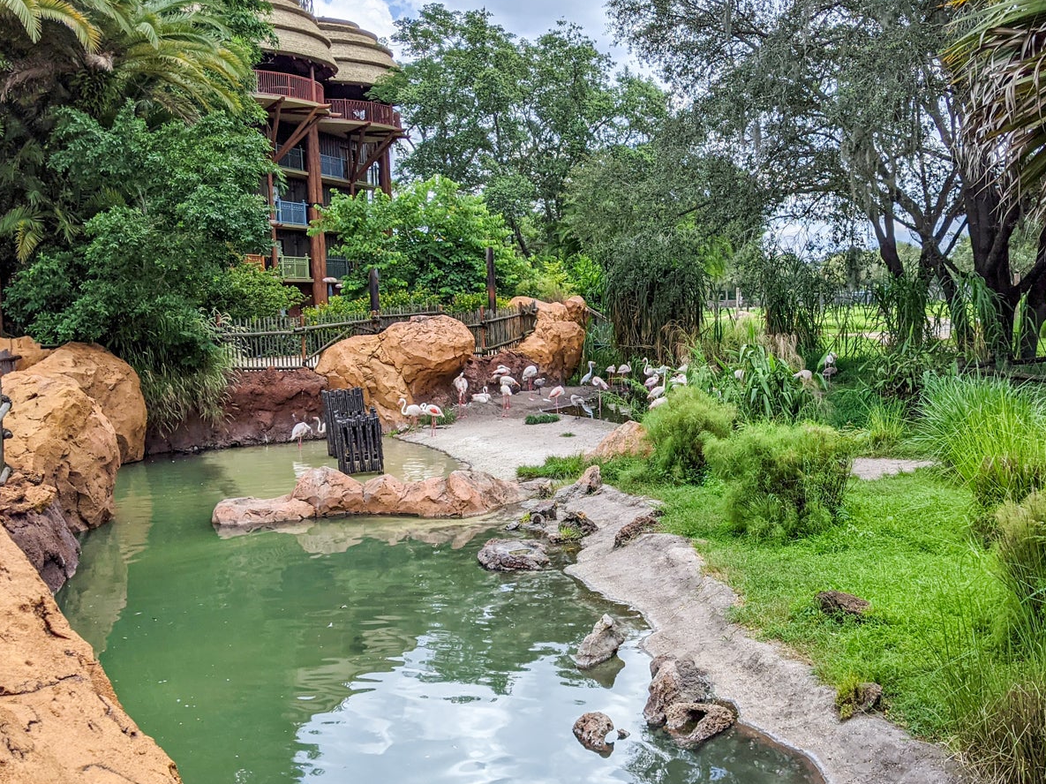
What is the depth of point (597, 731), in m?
5.516
